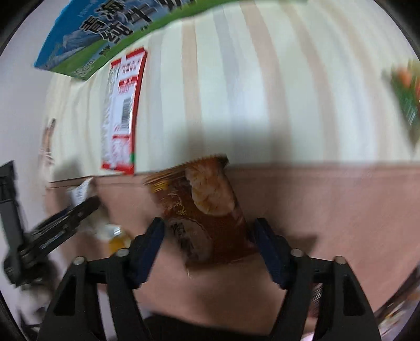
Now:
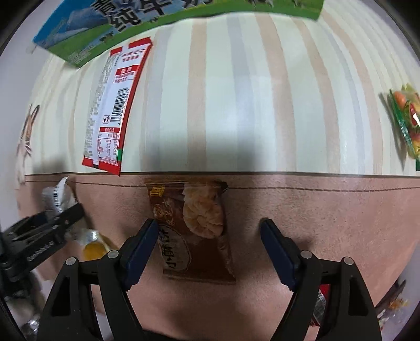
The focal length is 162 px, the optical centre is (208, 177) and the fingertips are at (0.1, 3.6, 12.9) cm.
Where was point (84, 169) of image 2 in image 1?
[103, 172]
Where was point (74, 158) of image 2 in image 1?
[94, 163]
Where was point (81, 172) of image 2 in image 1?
[102, 174]
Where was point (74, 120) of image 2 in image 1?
[89, 129]
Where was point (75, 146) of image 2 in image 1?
[93, 153]
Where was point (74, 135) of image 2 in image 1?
[90, 143]
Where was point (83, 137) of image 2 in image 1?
[99, 145]
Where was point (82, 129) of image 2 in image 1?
[97, 138]
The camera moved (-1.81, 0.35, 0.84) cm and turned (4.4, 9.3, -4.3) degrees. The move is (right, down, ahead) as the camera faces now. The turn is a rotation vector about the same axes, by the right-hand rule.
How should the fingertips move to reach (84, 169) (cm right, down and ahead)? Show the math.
In image 1: (103, 172)
Lens distortion: too large to triangulate
Depth ≈ 14.1 cm
Right of the camera ≈ -13.9 cm
Down from the camera ≈ -1.0 cm
From the fingertips = (right, down, depth) − fingertips = (-13.9, -1.0, 14.1) − (0.1, 3.6, 12.9) = (-14.0, -4.6, 1.2) cm
Would the fingertips close on that exact spot? no
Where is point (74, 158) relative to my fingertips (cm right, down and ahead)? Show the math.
In image 1: (94, 163)
Lens distortion: too large to triangulate
Depth ≈ 14.2 cm
Right of the camera ≈ -15.8 cm
Down from the camera ≈ -2.4 cm
From the fingertips = (right, down, depth) − fingertips = (-15.8, -2.4, 14.2) − (0.1, 3.6, 12.9) = (-15.9, -6.0, 1.3) cm
Would the fingertips close on that exact spot? no
